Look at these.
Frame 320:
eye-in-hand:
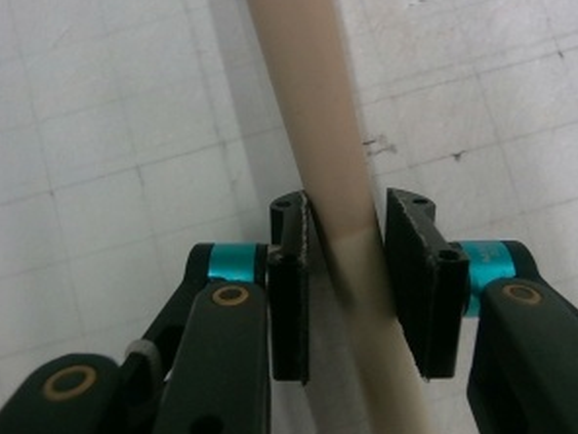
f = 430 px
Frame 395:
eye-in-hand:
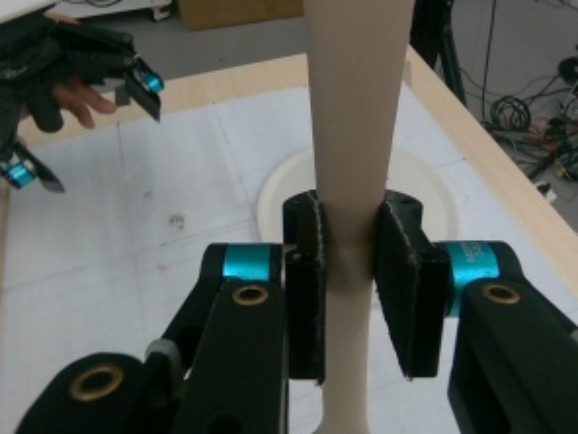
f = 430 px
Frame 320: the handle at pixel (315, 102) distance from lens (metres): 0.087
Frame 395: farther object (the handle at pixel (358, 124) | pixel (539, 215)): pixel (539, 215)
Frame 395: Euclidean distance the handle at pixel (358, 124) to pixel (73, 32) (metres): 0.323
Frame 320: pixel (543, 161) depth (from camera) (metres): 0.109
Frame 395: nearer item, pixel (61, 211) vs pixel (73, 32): pixel (73, 32)
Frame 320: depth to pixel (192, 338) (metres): 0.057
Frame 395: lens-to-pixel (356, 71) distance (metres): 0.072
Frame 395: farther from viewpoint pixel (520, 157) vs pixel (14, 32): pixel (520, 157)
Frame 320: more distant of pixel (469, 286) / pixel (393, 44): pixel (393, 44)
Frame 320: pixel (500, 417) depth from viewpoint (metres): 0.060
